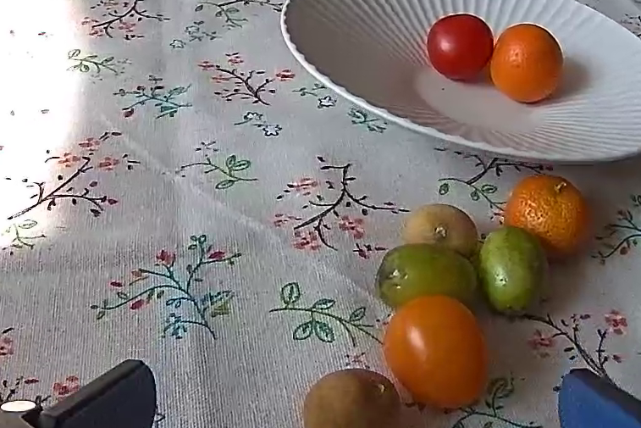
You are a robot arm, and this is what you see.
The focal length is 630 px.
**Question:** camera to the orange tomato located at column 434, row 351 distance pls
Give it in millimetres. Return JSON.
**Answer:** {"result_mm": 185}

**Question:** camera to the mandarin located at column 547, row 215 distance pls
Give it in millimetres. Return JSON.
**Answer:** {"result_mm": 238}

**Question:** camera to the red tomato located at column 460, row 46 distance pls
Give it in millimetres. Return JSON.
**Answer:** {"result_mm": 325}

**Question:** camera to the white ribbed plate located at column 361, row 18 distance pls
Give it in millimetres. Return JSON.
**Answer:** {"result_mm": 341}

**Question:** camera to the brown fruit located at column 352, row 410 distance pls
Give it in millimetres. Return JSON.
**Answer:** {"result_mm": 171}

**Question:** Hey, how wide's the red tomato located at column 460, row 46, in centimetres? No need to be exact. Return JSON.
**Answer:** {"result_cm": 4}

